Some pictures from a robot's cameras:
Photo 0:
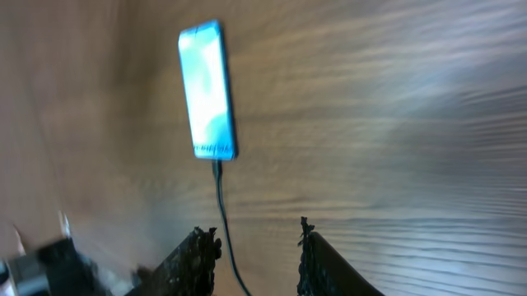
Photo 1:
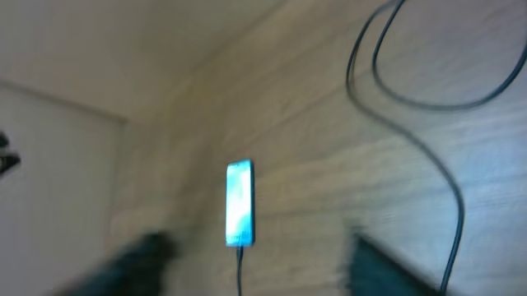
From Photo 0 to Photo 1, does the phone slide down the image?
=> yes
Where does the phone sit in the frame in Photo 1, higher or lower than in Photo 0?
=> lower
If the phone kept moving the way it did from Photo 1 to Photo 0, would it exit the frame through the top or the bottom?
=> the top
